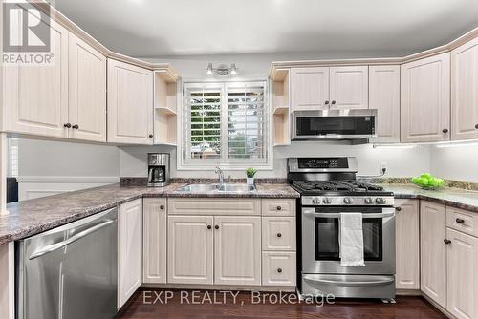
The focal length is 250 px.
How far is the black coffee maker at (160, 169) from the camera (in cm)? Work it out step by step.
Opposite edges: (158, 152), (158, 186)
Real span ≈ 38.8 cm
Span in the image = 186 - 152 = 34 px
Depth = focal length × real span / span in the image = 250 × 38.8 / 34 = 285.3 cm
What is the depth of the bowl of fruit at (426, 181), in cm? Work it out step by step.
Opposite edges: (414, 176), (442, 187)
Real span ≈ 29.8 cm
Span in the image = √((442 - 414)² + (187 - 176)²) = 30 px
Depth = focal length × real span / span in the image = 250 × 29.8 / 30 = 248.3 cm
